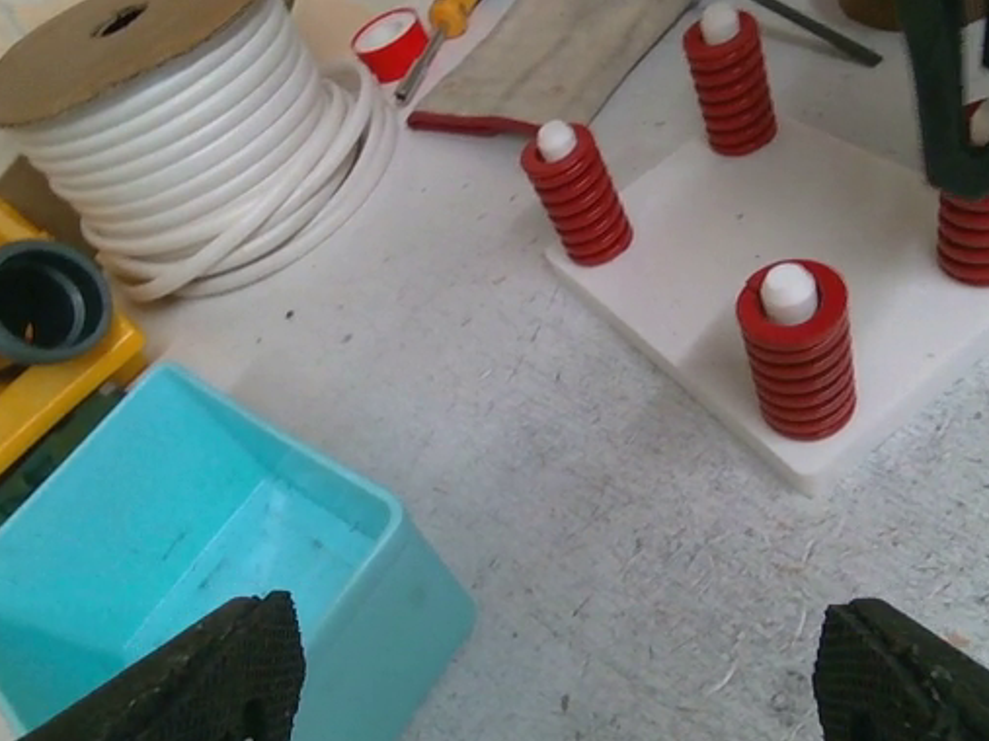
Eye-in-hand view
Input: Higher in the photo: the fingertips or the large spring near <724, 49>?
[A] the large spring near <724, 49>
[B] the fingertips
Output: [A]
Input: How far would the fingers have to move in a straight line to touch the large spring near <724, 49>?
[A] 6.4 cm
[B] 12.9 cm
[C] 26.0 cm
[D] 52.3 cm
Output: [C]
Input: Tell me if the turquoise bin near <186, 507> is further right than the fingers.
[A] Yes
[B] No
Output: [B]
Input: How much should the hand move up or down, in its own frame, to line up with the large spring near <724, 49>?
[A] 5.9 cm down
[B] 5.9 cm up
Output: [B]
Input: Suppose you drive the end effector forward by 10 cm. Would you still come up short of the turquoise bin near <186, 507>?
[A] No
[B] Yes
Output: [B]
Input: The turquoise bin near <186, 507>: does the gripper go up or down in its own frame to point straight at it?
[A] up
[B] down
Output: [B]
